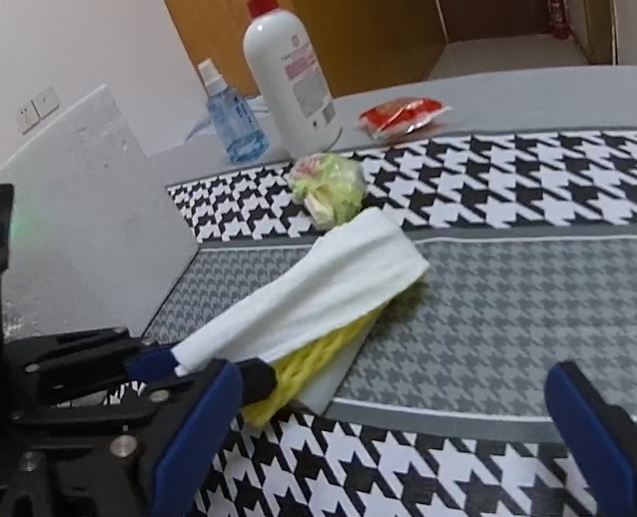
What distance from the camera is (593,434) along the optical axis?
0.065 metres

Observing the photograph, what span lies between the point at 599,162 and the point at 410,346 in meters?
0.186

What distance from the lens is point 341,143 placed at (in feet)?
1.244

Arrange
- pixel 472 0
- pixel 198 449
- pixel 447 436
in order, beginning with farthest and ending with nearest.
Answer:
pixel 472 0 → pixel 447 436 → pixel 198 449

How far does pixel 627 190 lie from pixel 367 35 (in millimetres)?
1909

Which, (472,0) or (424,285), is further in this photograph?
(472,0)

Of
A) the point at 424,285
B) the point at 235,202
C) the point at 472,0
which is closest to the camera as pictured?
the point at 424,285

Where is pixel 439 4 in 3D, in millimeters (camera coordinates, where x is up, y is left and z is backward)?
(2431, -1034, -2987)

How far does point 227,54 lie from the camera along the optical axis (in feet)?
4.823

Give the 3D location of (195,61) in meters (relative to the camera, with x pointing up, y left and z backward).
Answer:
(0.879, 0.599, -1.551)

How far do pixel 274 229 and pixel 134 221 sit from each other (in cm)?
11.1

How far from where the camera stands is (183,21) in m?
1.416

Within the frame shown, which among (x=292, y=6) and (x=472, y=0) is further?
(x=472, y=0)

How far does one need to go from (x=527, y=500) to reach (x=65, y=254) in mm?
283

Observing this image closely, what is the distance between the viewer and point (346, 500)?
0.135 metres

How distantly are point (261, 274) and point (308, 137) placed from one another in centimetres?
15.5

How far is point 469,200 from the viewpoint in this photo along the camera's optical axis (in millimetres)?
235

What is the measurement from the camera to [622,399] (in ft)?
0.360

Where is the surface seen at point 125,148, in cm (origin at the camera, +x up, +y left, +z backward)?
(8.0, 14.8, -25.8)

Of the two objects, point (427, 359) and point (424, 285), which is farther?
point (424, 285)

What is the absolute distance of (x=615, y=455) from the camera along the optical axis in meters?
0.054

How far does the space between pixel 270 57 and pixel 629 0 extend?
1.651m

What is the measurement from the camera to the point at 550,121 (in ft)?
0.880
